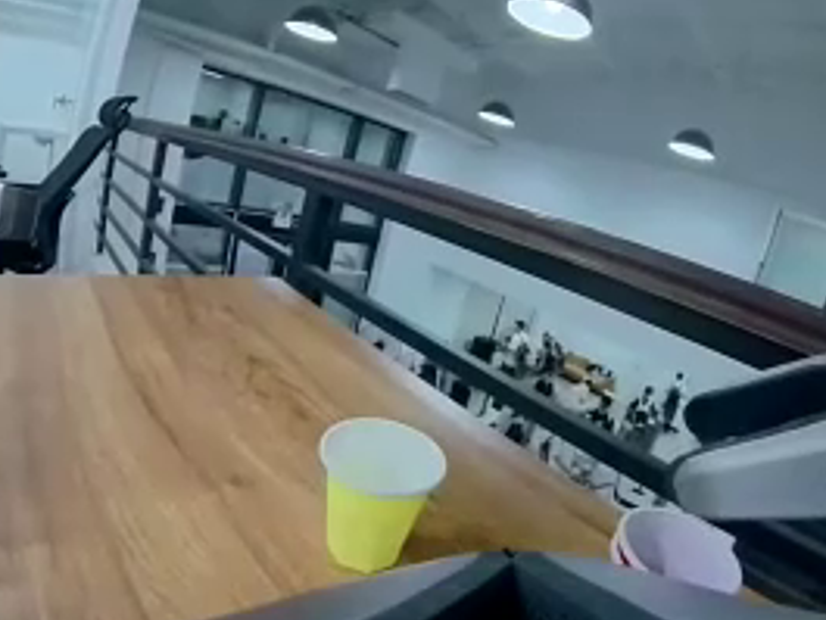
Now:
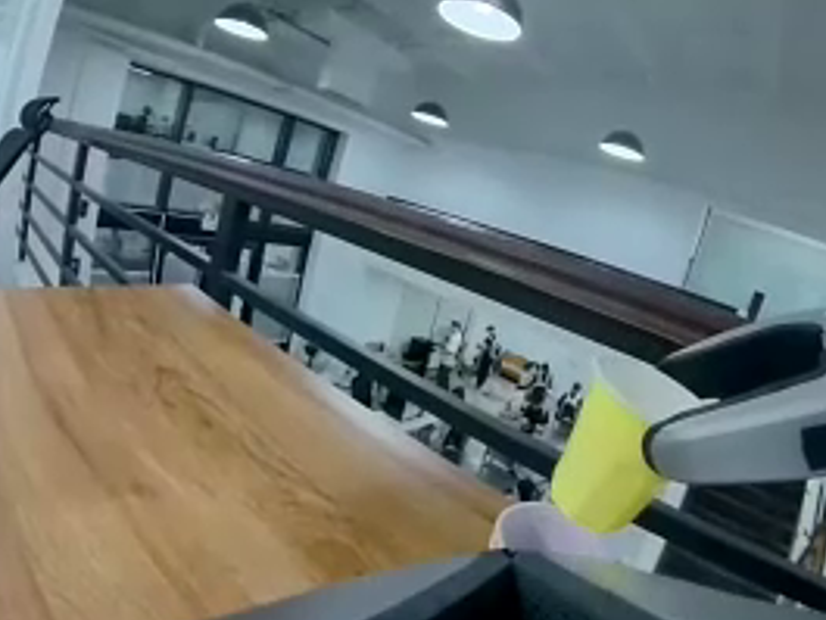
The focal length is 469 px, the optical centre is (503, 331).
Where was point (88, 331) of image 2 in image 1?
[176, 318]
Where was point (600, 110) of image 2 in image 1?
[669, 108]
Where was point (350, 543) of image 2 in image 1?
[450, 540]
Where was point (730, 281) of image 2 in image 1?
[805, 282]
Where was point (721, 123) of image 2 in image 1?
[793, 121]
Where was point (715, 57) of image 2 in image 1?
[786, 54]
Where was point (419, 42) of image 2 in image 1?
[486, 42]
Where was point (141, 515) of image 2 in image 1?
[238, 506]
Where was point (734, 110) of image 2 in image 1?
[806, 108]
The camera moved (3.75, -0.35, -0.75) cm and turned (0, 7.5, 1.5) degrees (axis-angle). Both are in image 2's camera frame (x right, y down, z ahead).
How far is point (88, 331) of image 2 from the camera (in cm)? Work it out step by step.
In image 1: (176, 318)
Lens distortion: too large to triangulate
Estimated depth ≈ 45.2 cm
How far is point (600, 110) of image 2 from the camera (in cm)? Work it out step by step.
In image 1: (669, 108)
Lens distortion: too large to triangulate
Estimated depth ≈ 558.4 cm
